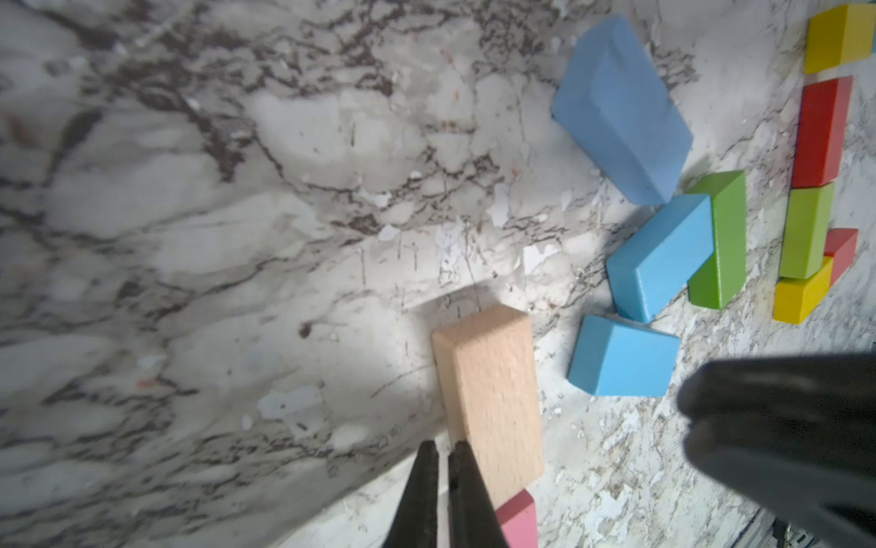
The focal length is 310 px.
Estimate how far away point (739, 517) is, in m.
0.295
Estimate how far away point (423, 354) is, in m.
0.099
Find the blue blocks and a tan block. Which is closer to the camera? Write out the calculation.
Blue blocks: pixel (660, 256), depth ≈ 12.8 cm
Tan block: pixel (491, 398), depth ≈ 9.1 cm
Compare the depths: 9.1 < 12.8
Answer: tan block
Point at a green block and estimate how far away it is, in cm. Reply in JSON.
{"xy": [726, 238], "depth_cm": 15.2}
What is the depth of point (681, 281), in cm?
13.9
